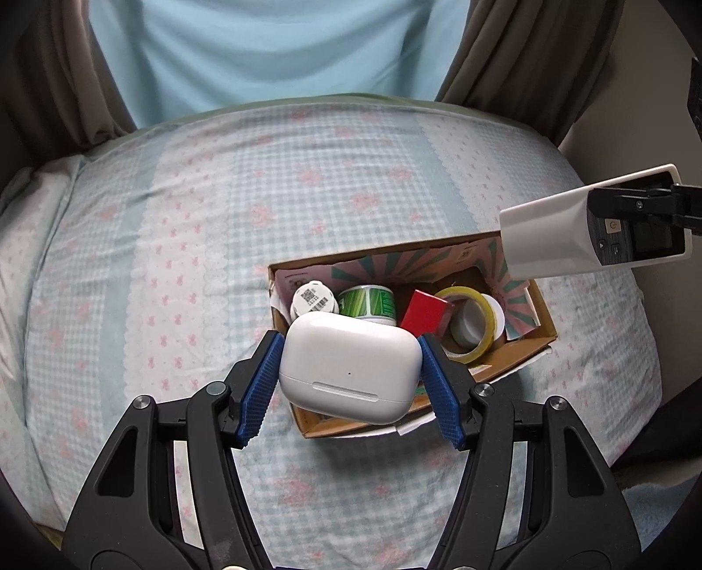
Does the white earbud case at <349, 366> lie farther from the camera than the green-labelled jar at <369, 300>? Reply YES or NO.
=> NO
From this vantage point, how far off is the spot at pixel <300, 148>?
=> approximately 19.3 inches
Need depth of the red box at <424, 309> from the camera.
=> approximately 11.3 inches
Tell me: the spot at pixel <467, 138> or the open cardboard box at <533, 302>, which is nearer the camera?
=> the open cardboard box at <533, 302>
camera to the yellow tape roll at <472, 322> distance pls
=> approximately 12.2 inches
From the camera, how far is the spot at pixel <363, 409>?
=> approximately 3.7 inches
